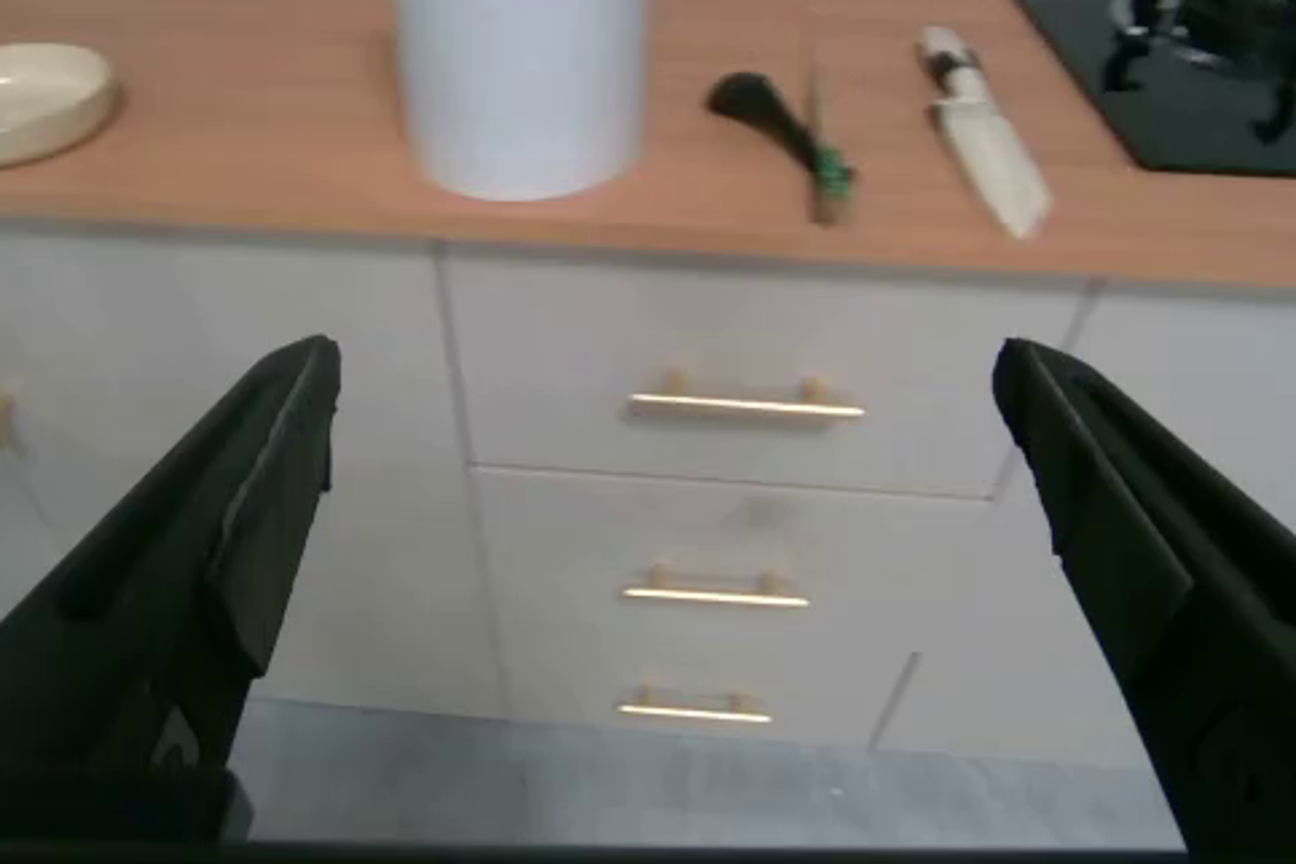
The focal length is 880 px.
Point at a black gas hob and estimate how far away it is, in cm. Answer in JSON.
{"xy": [1257, 49], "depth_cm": 63.2}
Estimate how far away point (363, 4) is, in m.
0.703
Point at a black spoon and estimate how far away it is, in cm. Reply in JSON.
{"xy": [768, 119], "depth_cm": 53.6}
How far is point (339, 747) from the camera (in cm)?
100.4
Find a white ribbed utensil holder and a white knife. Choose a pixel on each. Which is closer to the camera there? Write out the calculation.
White ribbed utensil holder: at (513, 36), depth ≈ 41.6 cm
White knife: at (980, 130), depth ≈ 53.1 cm
Compare the depths: 41.6 < 53.1
Closer: white ribbed utensil holder
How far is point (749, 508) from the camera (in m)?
0.650
